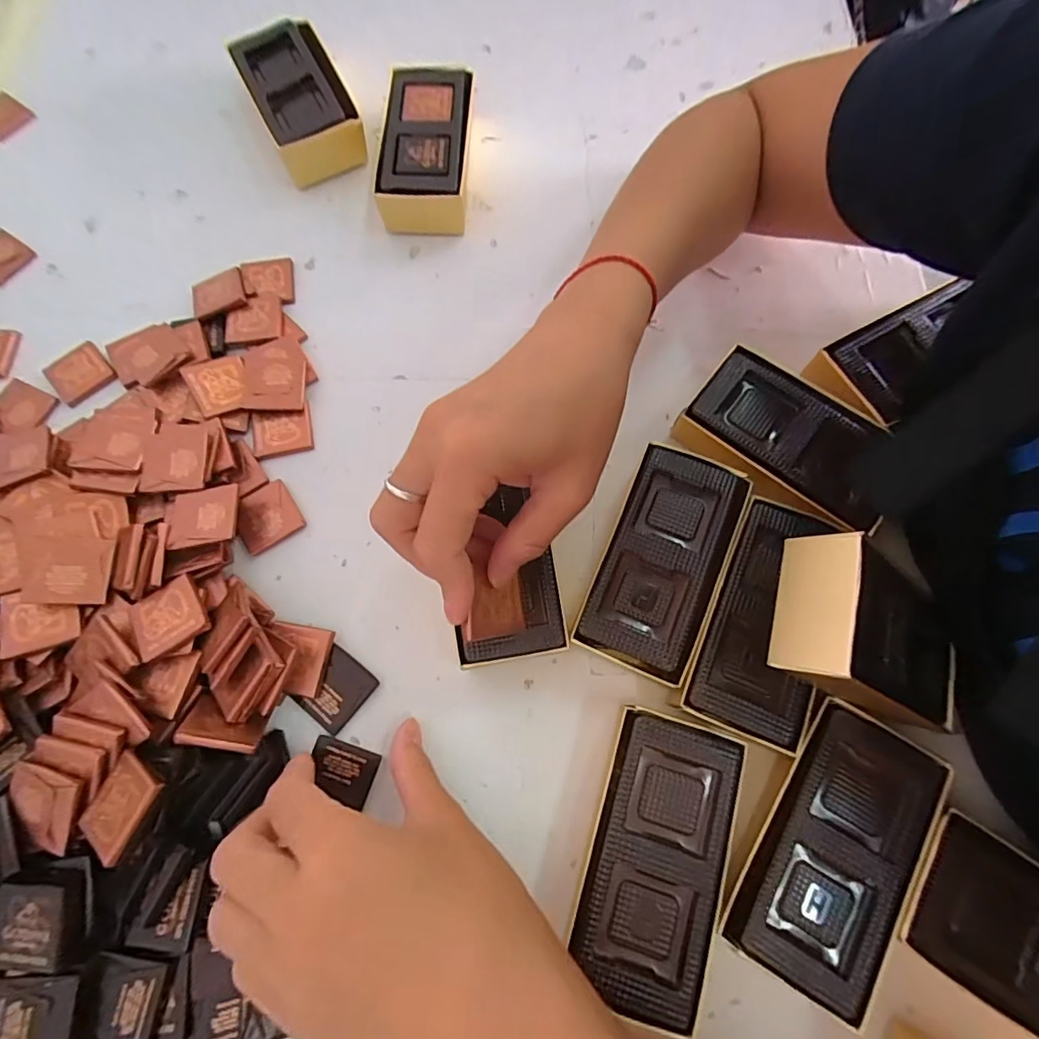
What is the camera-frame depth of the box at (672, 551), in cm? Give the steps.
Opposite edges: (706, 460), (624, 665)
Real size across the view ≈ 11.7 cm
Size in the image = √((706 − 624)² + (665 − 460)²) = 221 px
Focal length ≈ 520 px
Distance from the camera = focal length × real size ÷ size in the image = 520 × 11.7 ÷ 221 = 27.5 cm
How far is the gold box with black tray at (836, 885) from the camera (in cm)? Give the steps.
Opposite edges: (897, 735), (788, 984)
Real size across the view ≈ 12.4 cm
Size in the image = √((897 − 788)² + (984 − 735)²) = 272 px
Distance from the camera = focal length × real size ÷ size in the image = 520 × 12.4 ÷ 272 = 23.7 cm
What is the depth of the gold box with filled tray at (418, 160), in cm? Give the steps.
Opposite edges: (428, 66), (417, 235)
Real size across the view ≈ 11.5 cm
Size in the image = √((428 − 417)² + (235 − 66)²) = 169 px
Distance from the camera = focal length × real size ÷ size in the image = 520 × 11.5 ÷ 169 = 35.4 cm
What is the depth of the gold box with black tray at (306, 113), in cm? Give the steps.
Opposite edges: (266, 27), (340, 175)
Real size across the view ≈ 11.7 cm
Size in the image = √((340 − 266)² + (175 − 27)²) = 165 px
Distance from the camera = focal length × real size ÷ size in the image = 520 × 11.7 ÷ 165 = 36.9 cm
